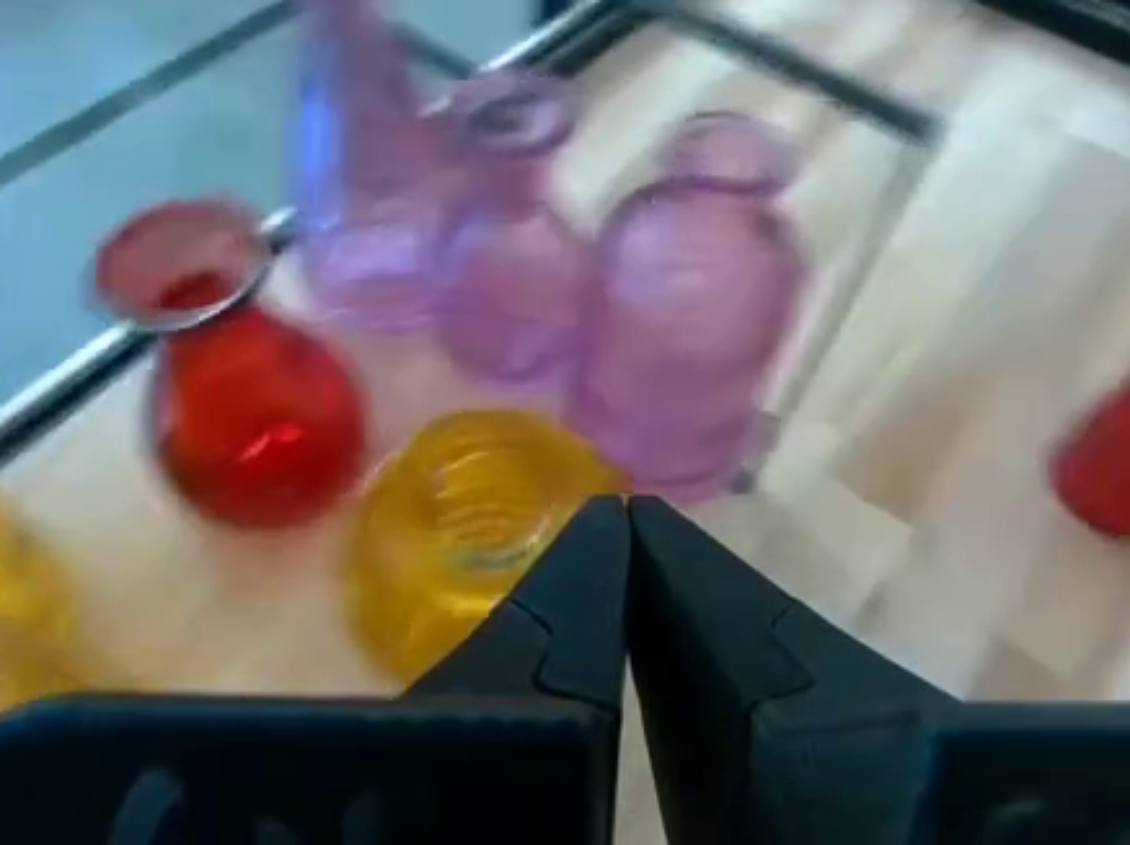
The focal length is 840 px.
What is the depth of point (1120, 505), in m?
0.323
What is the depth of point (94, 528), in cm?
27.1
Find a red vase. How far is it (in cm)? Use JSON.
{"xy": [254, 396], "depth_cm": 23.2}
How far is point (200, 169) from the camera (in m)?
1.623
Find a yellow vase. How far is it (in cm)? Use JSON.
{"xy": [479, 494], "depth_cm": 18.2}
